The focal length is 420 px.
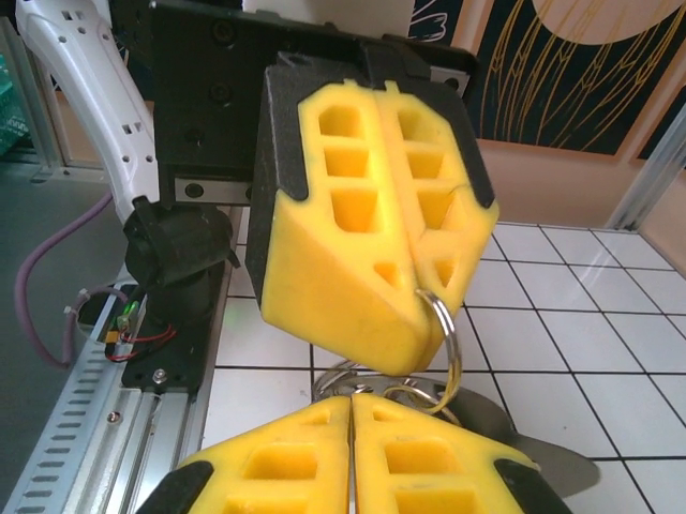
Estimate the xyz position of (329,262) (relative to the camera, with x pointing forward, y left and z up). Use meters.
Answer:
(0.078, 0.002, 0.000)

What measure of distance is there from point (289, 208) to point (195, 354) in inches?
15.04

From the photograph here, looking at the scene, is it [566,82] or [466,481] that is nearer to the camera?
[466,481]

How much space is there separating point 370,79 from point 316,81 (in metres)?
0.015

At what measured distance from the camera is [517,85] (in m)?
0.651

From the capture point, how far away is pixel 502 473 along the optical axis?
0.060 meters

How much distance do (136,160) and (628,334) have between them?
0.610 metres

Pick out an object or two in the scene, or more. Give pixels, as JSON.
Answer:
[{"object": "keyring", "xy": [450, 332]}, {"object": "flat grey key", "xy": [547, 455]}]

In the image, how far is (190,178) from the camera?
135 millimetres

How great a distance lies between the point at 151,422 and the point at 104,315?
14.7cm

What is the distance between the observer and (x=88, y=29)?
358 mm

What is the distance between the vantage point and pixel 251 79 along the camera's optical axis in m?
0.114

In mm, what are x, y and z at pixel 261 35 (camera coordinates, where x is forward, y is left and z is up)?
(107, 21, 57)

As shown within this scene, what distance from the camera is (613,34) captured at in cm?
61.5

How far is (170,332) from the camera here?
0.429 m

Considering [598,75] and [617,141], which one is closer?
[598,75]

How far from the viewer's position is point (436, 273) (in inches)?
3.27

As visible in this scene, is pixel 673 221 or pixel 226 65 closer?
pixel 226 65
